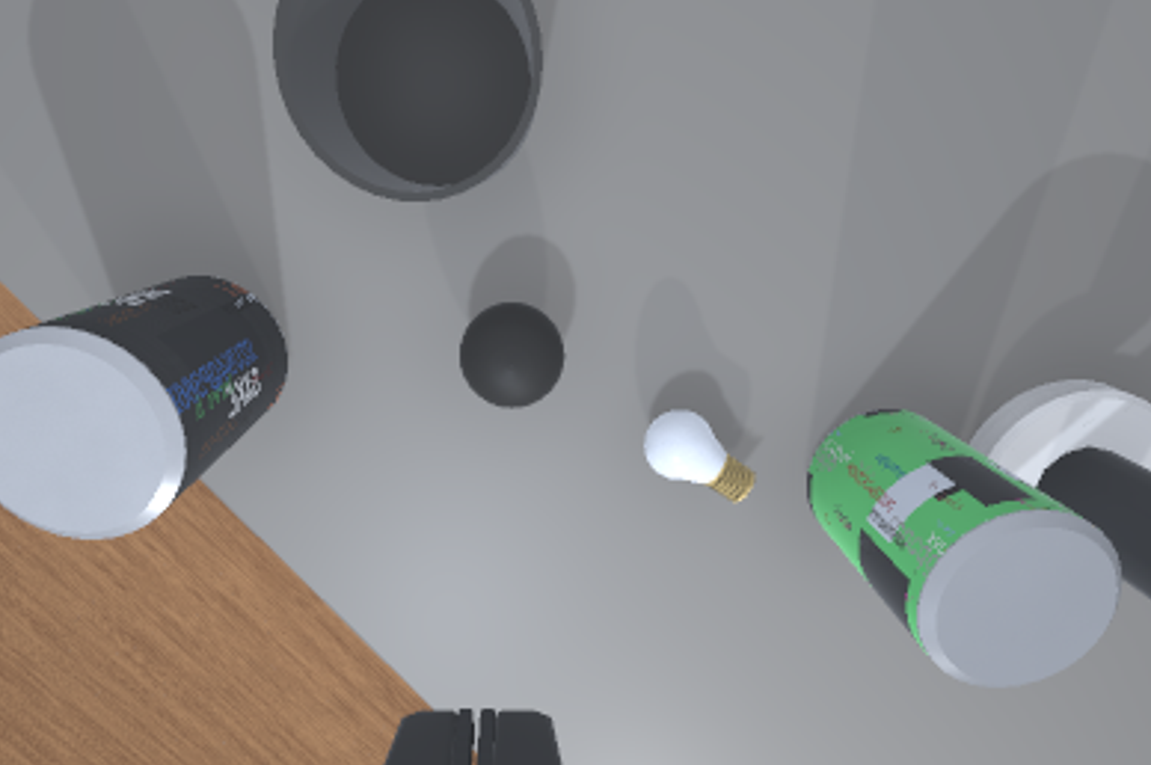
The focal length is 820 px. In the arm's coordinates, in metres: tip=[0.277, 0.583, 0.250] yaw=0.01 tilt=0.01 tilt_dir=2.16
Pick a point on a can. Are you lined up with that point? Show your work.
Can: pixel (120, 404)
Going straight down, the gripper lands at: (509, 341)
Error right in the picture: about -0.110 m
Error up in the picture: about -0.003 m
Picture right, in the arm's axes = (cos(yaw), sin(yaw)) = (cos(0.01), sin(0.01)) = (1.000, 0.010)
Picture up, in the arm's axes = (-sin(yaw), cos(yaw)) = (-0.010, 1.000)
Move = error right * picture right + error up * picture up = -0.110 * (1.000, 0.010) + (-0.003) * (-0.010, 1.000) = (-0.110, -0.004) m
Goal = tip + move = (0.277, 0.583) + (-0.110, -0.004) = (0.167, 0.579) m
Length of the move = sqrt((-0.110)^2 + (-0.004)^2) = 0.110 m
Lined up (within 0.02 m)? 0.110 >= 0.02, so no
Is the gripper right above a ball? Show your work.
Ball: pixel (511, 354)
Going straight down, the gripper lands at: (509, 341)
Error right in the picture: about 0.001 m
Error up in the picture: about -0.005 m
Picture right, in the arm's axes = (cos(yaw), sin(yaw)) = (cos(0.01), sin(0.01)) = (1.000, 0.010)
Picture up, in the arm's axes = (-sin(yaw), cos(yaw)) = (-0.010, 1.000)
Move = error right * picture right + error up * picture up = 0.001 * (1.000, 0.010) + (-0.005) * (-0.010, 1.000) = (0.001, -0.005) m
Goal = tip + move = (0.277, 0.583) + (0.001, -0.005) = (0.278, 0.578) m
Length of the move = sqrt(0.001^2 + (-0.005)^2) = 0.005 m
Lined up (within 0.02 m)? 0.005 < 0.02, so yes
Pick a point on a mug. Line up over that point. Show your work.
Mug: pixel (401, 45)
Going straight down, the gripper lands at: (509, 341)
Error right in the picture: about -0.041 m
Error up in the picture: about 0.103 m
Picture right, in the arm's axes = (cos(yaw), sin(yaw)) = (cos(0.01), sin(0.01)) = (1.000, 0.010)
Picture up, in the arm's axes = (-sin(yaw), cos(yaw)) = (-0.010, 1.000)
Move = error right * picture right + error up * picture up = -0.041 * (1.000, 0.010) + 0.103 * (-0.010, 1.000) = (-0.042, 0.103) m
Goal = tip + move = (0.277, 0.583) + (-0.042, 0.103) = (0.235, 0.686) m
Length of the move = sqrt((-0.042)^2 + 0.103^2) = 0.111 m
Lined up already (within 0.02 m)? 0.111 >= 0.02, so no
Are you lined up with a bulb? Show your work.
Bulb: pixel (695, 455)
Going straight down, the gripper lands at: (509, 341)
Error right in the picture: about 0.076 m
Error up in the picture: about -0.051 m
Picture right, in the arm's axes = (cos(yaw), sin(yaw)) = (cos(0.01), sin(0.01)) = (1.000, 0.010)
Picture up, in the arm's axes = (-sin(yaw), cos(yaw)) = (-0.010, 1.000)
Move = error right * picture right + error up * picture up = 0.076 * (1.000, 0.010) + (-0.051) * (-0.010, 1.000) = (0.077, -0.050) m
Goal = tip + move = (0.277, 0.583) + (0.077, -0.050) = (0.354, 0.533) m
Length of the move = sqrt(0.077^2 + (-0.050)^2) = 0.092 m
Lined up (within 0.02 m)? 0.092 >= 0.02, so no
